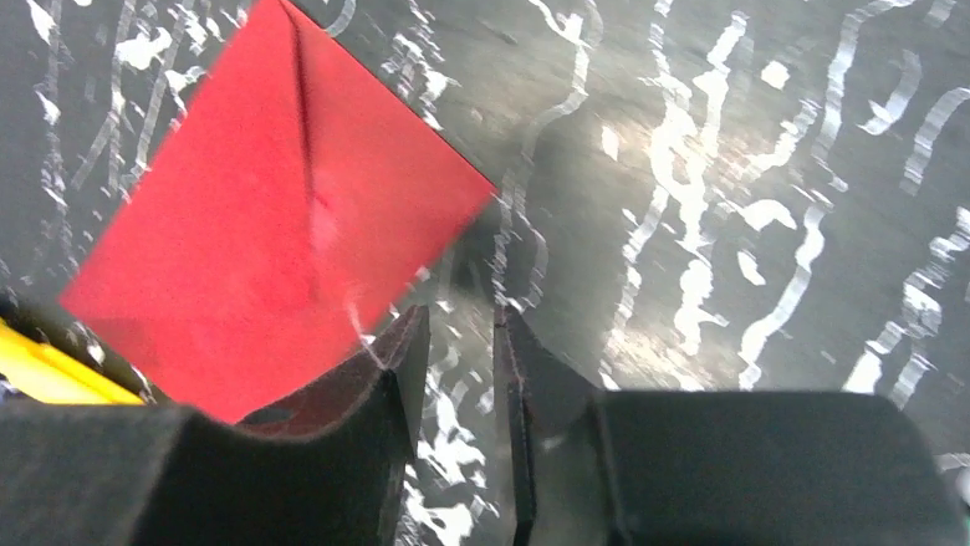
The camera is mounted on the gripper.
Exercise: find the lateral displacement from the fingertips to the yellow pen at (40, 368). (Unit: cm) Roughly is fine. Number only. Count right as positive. -18
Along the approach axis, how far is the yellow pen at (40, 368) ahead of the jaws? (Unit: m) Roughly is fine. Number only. 0.03
